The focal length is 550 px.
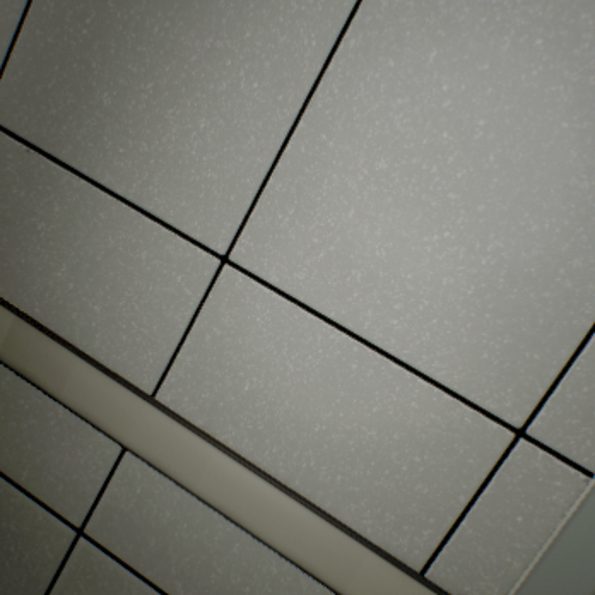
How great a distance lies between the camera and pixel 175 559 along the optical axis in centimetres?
164

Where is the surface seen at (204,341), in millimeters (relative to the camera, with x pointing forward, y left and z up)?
(1589, 278, -130)

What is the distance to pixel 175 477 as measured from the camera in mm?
1565

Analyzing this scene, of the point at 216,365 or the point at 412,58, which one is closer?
the point at 412,58

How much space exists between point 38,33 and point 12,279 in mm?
756

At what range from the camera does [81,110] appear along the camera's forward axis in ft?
5.37

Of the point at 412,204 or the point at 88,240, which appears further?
the point at 88,240

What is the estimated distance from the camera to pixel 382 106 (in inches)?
57.5

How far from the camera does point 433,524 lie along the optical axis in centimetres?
148

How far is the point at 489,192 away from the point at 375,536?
0.97 meters

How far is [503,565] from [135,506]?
107 cm

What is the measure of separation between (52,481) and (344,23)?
5.32ft

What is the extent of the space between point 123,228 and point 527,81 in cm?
115

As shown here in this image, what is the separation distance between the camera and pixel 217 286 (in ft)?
5.16

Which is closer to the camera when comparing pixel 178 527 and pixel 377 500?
pixel 377 500

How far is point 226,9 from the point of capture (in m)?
1.53

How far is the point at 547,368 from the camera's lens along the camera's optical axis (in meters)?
1.41

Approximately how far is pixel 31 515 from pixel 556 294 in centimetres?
172

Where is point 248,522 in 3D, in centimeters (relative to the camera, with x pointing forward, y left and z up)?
(153, 14, -64)

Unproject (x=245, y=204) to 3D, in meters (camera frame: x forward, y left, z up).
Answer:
(1.55, 0.15, 0.26)

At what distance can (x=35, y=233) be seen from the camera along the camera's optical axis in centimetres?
169
